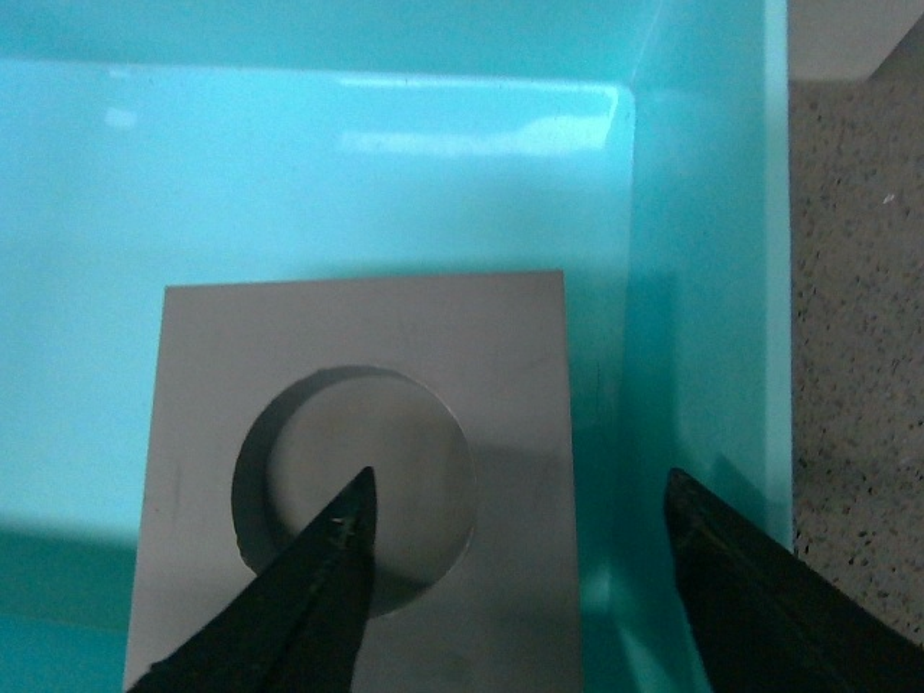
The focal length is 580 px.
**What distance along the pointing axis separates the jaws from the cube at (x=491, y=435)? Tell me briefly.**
The gripper's remaining advance to be level with the cube at (x=491, y=435) is 1.7 cm.

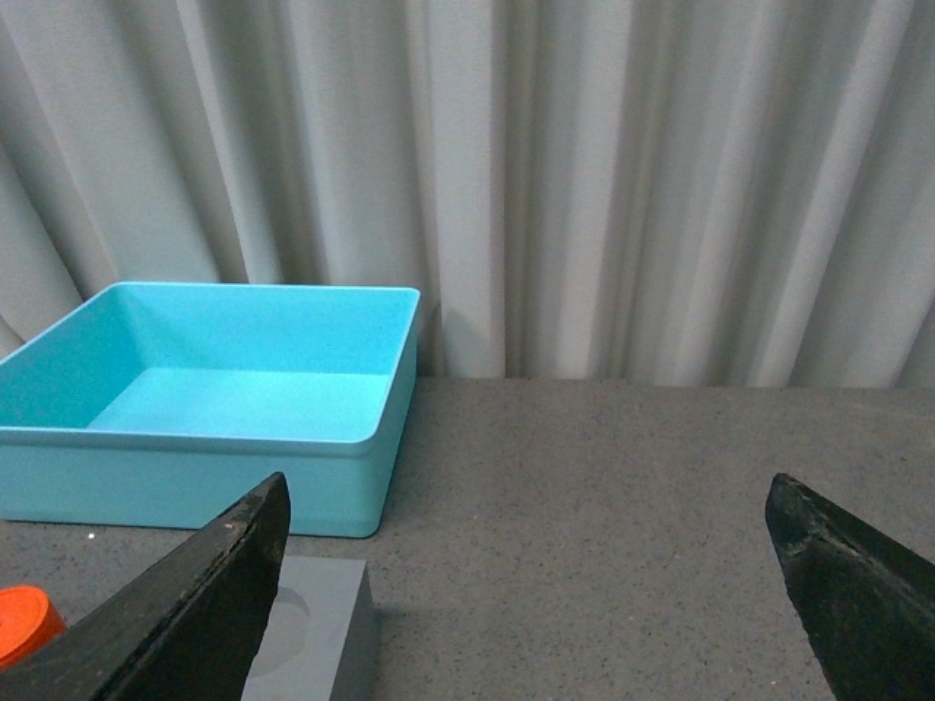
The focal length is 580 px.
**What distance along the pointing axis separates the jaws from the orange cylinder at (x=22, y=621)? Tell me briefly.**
The gripper's remaining advance to be level with the orange cylinder at (x=22, y=621) is 10.5 cm.

